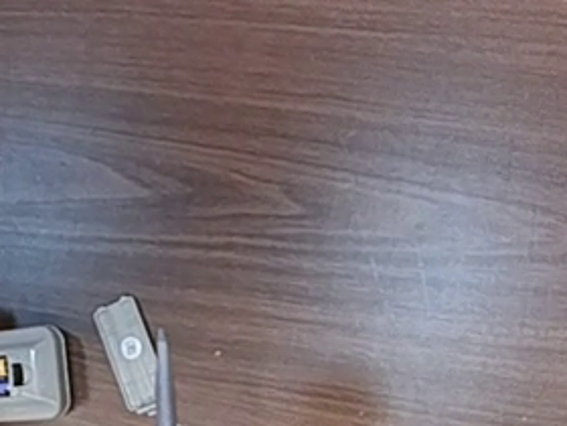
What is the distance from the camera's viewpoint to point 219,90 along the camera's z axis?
1.190ft

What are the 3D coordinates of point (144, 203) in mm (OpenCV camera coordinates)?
(-73, -5, 357)

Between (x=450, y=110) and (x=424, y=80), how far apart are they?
0.068 ft

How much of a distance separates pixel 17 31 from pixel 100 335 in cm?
19.5

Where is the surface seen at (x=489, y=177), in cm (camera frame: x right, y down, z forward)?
(10.2, -1.8, 33.2)

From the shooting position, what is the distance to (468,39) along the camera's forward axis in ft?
1.138

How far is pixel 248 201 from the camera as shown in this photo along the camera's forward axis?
349mm

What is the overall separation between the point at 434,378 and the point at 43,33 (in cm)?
29.4

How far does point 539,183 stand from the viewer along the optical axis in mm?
328

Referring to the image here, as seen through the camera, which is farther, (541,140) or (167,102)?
(167,102)

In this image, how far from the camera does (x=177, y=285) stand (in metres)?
0.346

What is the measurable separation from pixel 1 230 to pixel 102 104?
9.3 centimetres

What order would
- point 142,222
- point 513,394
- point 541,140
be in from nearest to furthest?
point 513,394 → point 541,140 → point 142,222

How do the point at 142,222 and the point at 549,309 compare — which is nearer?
the point at 549,309

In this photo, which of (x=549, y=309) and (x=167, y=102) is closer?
(x=549, y=309)

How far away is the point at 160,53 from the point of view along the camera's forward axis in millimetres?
372

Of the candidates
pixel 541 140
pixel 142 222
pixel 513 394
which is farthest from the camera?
pixel 142 222

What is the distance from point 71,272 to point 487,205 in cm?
21.8

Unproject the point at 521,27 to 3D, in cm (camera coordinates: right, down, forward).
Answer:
(12.8, -9.7, 34.3)

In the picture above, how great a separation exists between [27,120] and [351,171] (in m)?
0.188

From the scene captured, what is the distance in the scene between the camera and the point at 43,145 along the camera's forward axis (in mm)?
373

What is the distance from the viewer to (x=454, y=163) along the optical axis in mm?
336

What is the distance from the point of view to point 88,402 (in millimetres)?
341
